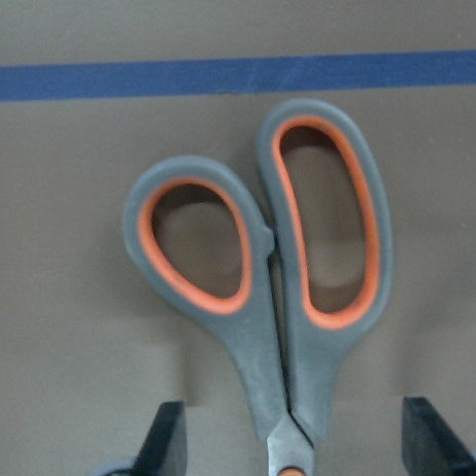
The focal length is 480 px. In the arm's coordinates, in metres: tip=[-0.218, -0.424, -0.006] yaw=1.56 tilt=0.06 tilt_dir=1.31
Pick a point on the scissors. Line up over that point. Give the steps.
Scissors: pixel (290, 402)
Where the gripper would land: (292, 421)
Gap right in the picture ~ -0.001 m
Gap up in the picture ~ 0.009 m
Picture right, in the arm's axes = (cos(yaw), sin(yaw)) = (cos(1.56), sin(1.56)) = (0.011, 1.000)
Picture up, in the arm's axes = (-sin(yaw), cos(yaw)) = (-1.000, 0.011)
Move = gap right * picture right + gap up * picture up = -0.001 * (0.011, 1.000) + 0.009 * (-1.000, 0.011) = (-0.009, -0.001) m
Goal = tip + move = (-0.218, -0.424) + (-0.009, -0.001) = (-0.227, -0.425) m
Length of the move = sqrt((-0.009)**2 + (-0.001)**2) = 0.009 m
Lined up to begin with (within 0.02 m)? 0.009 < 0.02, so yes
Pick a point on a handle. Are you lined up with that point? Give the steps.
Handle: pixel (319, 335)
Where the gripper would land: (292, 421)
Gap right in the picture ~ 0.008 m
Gap up in the picture ~ 0.032 m
Picture right, in the arm's axes = (cos(yaw), sin(yaw)) = (cos(1.56), sin(1.56)) = (0.011, 1.000)
Picture up, in the arm's axes = (-sin(yaw), cos(yaw)) = (-1.000, 0.011)
Move = gap right * picture right + gap up * picture up = 0.008 * (0.011, 1.000) + 0.032 * (-1.000, 0.011) = (-0.032, 0.008) m
Goal = tip + move = (-0.218, -0.424) + (-0.032, 0.008) = (-0.250, -0.416) m
Length of the move = sqrt((-0.032)**2 + 0.008**2) = 0.033 m
Lined up (within 0.02 m)? 0.033 >= 0.02, so no
